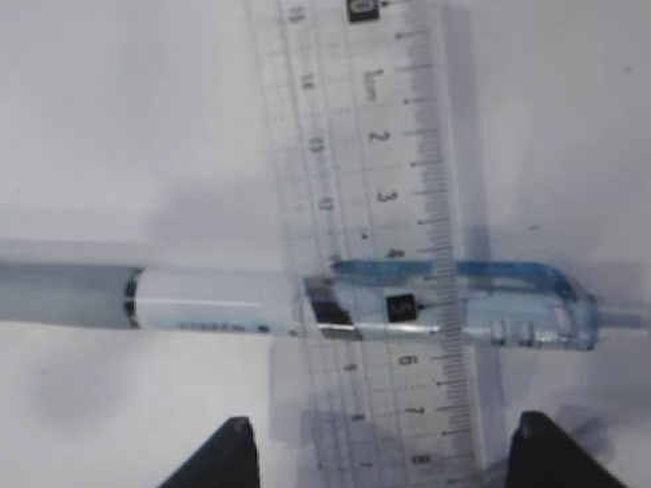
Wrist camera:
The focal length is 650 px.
With respect to the gripper tips, the lateral displacement of the pale blue pen at pixel (522, 304) is three centimetres to the right.
Only counting the approach direction, the ruler at pixel (352, 70) is forward of the fingertip plane by two centimetres.
The in-plane displacement between the gripper axis and the ruler at pixel (352, 70) amounts to zero centimetres to the left and six centimetres up.
The z-distance from the camera to the pale blue pen at pixel (522, 304) is twelve centimetres.
